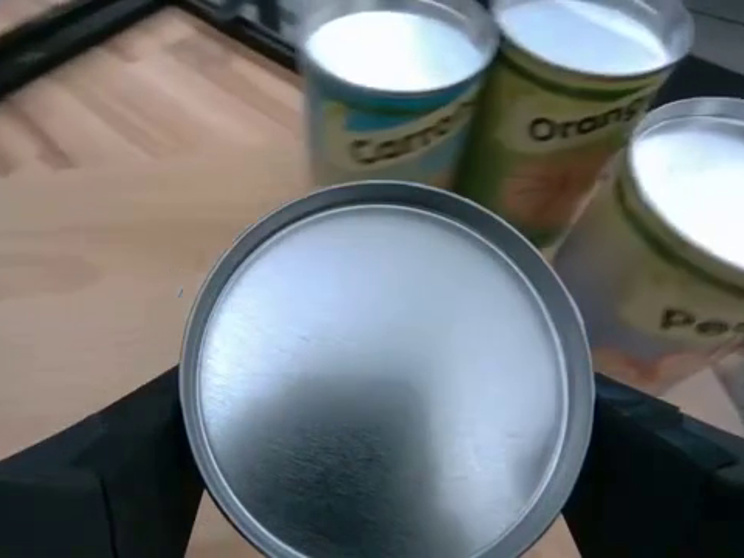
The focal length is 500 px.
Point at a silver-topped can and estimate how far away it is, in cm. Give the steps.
Position in the image: (396, 55)
Endpoints: (307, 93), (476, 93)
Size in pixels = 476 − 307 = 169 px
Actual size ≈ 5.9 cm
Distance = focal length × actual size / size in pixels = 500 × 5.9 / 169 = 17.5 cm
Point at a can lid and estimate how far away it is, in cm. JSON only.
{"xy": [729, 154], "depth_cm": 15.1}
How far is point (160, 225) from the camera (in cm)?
25.6
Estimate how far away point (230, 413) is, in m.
0.084
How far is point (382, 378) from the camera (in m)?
0.087
